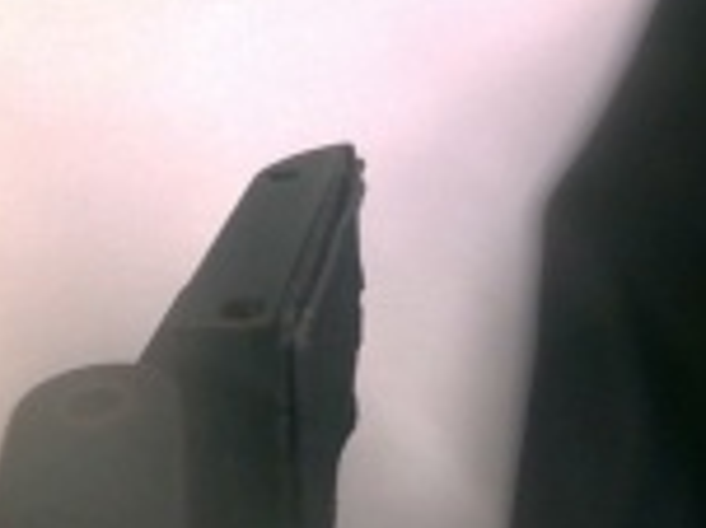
Q1. How much distance separates the camera from point column 86, row 306 (mm)? No need to be exact. Return JSON.
A1. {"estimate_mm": 138}

Q2. How far does point column 661, row 268 sit from point column 86, row 306 (mm)? No need to be exact. Return JSON.
A2. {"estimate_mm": 74}

Q3. Could you estimate how far point column 558, row 198 is from the camera (mm)? No need to be exact. Return JSON.
A3. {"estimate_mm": 136}

